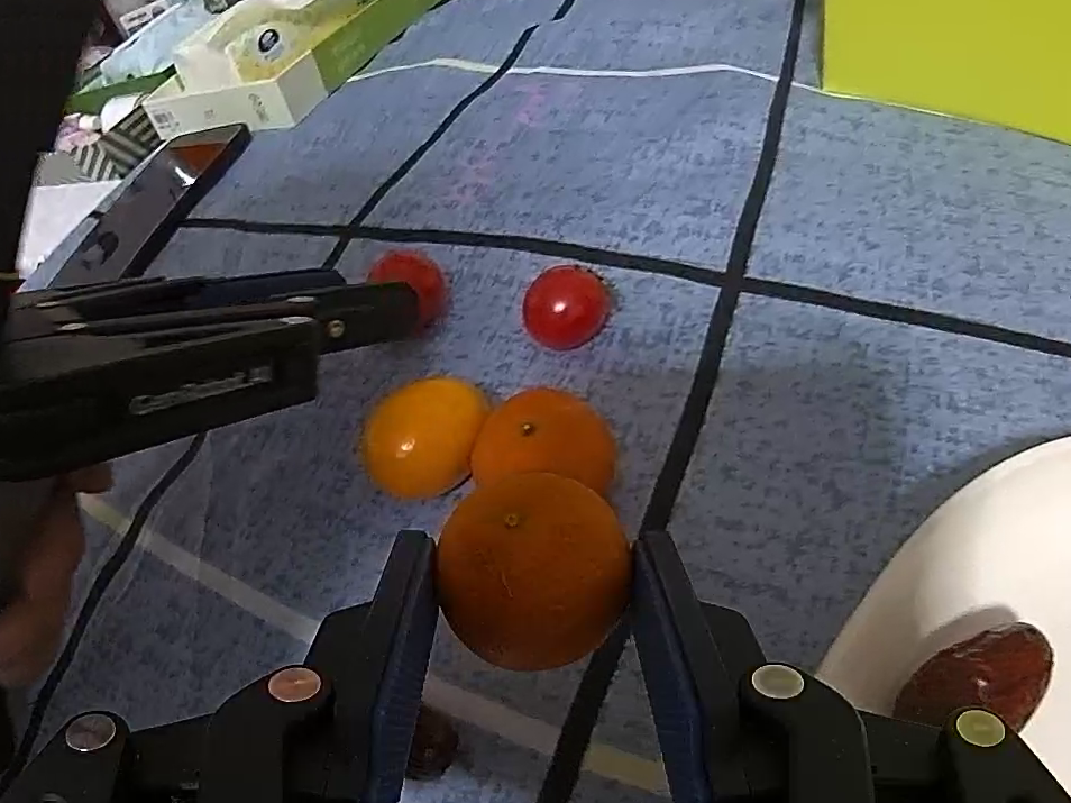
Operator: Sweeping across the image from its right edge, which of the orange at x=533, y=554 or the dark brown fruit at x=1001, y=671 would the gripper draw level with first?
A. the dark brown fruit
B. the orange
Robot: A. the dark brown fruit
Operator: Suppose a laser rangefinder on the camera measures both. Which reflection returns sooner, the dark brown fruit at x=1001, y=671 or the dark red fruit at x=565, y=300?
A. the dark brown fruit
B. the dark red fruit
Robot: A. the dark brown fruit
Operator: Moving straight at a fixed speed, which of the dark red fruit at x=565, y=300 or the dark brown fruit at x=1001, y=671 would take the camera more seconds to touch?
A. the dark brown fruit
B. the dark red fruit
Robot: B. the dark red fruit
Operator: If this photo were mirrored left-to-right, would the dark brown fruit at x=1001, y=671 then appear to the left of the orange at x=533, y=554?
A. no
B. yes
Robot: B. yes
